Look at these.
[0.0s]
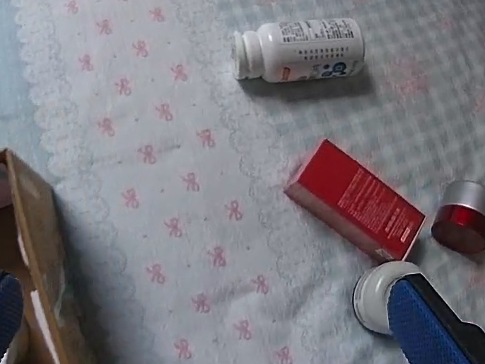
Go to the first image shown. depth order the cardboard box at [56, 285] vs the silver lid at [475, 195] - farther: The silver lid
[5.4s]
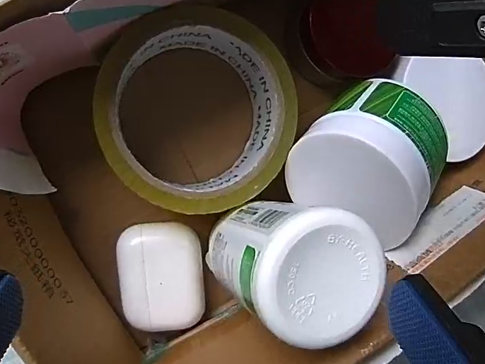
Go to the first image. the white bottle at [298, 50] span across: 4.8 centimetres
